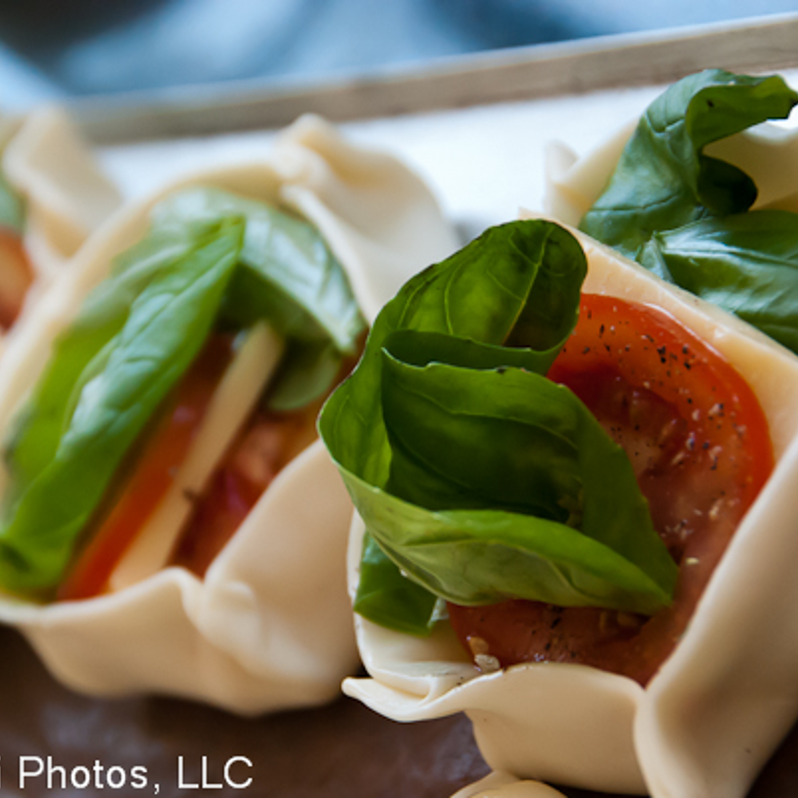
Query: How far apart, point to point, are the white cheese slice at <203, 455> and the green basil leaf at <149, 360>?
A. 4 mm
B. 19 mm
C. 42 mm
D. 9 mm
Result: B
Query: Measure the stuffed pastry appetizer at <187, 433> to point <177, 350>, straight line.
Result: 17 mm
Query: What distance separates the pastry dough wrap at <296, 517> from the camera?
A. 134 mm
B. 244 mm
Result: B
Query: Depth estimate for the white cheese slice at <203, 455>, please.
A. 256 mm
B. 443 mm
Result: A
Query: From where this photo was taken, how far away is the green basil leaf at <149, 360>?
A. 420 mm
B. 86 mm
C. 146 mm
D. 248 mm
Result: D
